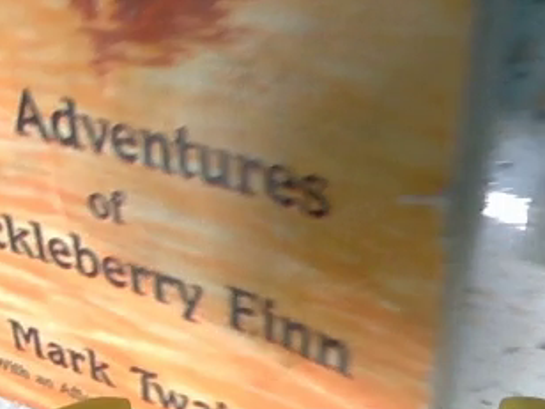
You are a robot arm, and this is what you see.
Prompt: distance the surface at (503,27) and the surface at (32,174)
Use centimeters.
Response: 7.5 cm

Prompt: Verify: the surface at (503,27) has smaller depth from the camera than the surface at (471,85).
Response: No

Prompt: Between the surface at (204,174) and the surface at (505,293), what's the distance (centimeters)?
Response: 5.5 cm

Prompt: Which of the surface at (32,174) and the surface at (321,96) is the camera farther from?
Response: The surface at (32,174)

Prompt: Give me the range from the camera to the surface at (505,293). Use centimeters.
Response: 11.4 cm

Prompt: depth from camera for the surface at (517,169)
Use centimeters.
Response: 10.2 cm

